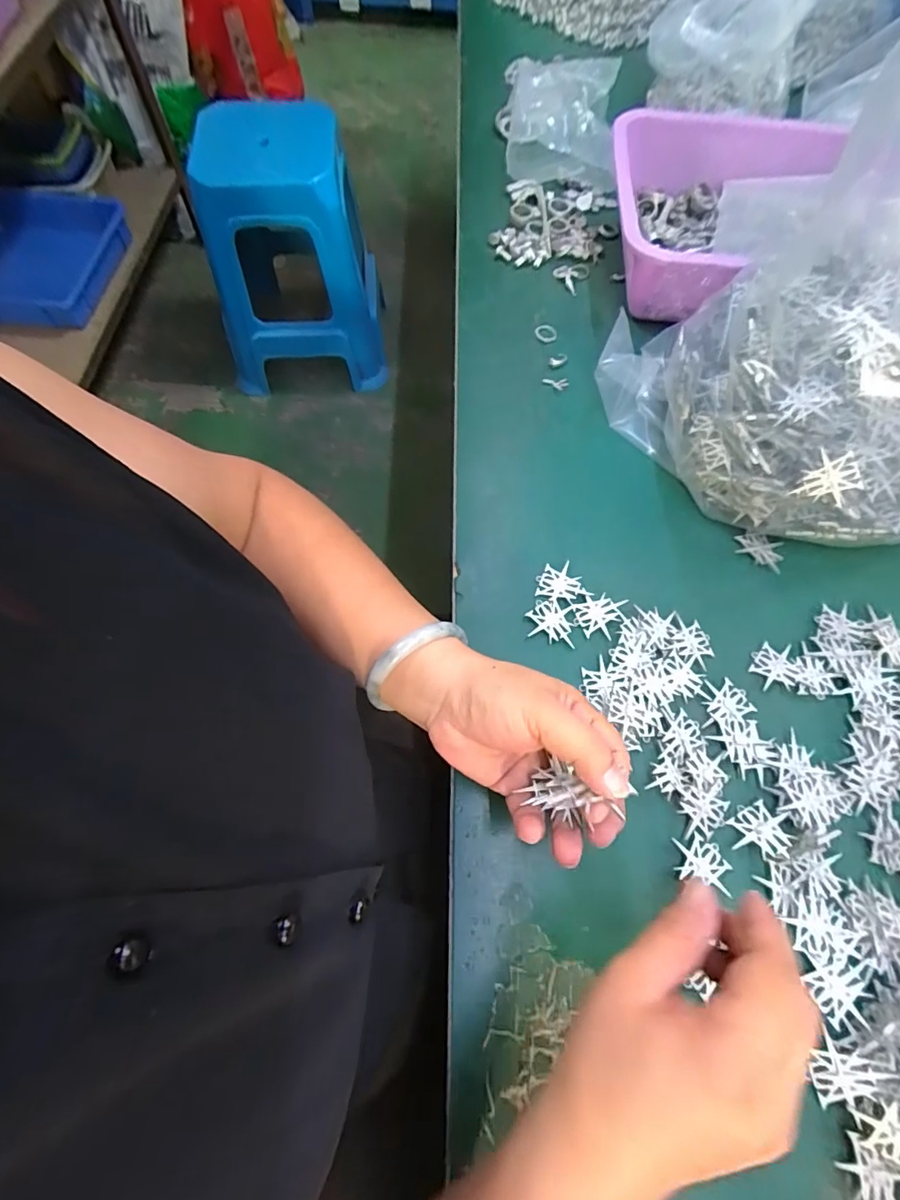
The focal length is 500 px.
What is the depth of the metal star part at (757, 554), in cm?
39.3
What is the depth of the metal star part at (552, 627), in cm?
36.1
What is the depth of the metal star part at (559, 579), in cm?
37.0
